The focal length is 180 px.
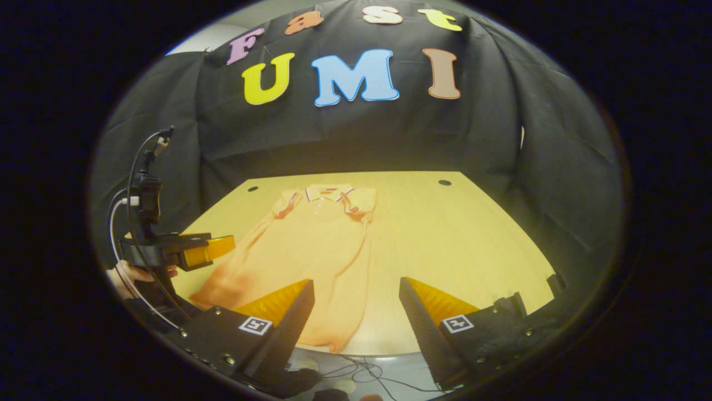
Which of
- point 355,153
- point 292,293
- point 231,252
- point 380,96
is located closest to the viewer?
point 292,293

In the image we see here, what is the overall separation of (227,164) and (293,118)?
49.3cm

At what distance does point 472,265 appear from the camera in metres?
0.281

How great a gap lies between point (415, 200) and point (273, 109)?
0.749 m

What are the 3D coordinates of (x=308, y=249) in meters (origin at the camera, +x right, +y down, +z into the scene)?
(-0.104, 0.107, 0.363)

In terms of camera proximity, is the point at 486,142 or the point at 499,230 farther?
the point at 486,142

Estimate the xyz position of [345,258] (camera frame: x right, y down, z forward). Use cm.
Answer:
(-2.2, 11.9, 33.5)

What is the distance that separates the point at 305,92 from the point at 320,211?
1.931ft

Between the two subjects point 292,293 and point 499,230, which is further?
point 499,230

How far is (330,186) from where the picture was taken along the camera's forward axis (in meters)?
0.652

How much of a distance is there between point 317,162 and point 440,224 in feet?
1.993

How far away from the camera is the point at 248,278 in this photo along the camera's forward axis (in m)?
0.281

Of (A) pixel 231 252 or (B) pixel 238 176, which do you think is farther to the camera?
(B) pixel 238 176

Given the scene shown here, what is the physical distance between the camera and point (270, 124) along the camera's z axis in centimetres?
68.0

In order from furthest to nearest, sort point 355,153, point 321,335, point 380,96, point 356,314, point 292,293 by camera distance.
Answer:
point 355,153, point 380,96, point 356,314, point 321,335, point 292,293

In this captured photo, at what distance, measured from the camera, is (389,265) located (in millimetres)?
317

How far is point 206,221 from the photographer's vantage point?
0.470 meters

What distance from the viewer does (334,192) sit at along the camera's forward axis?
60.5cm

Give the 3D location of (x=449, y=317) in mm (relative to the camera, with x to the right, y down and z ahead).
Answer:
(55, 75, 73)

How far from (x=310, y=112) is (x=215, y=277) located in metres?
0.743

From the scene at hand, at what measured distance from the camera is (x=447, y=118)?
59.6cm

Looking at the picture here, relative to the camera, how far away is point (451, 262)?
0.300 metres

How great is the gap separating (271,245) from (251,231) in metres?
0.095
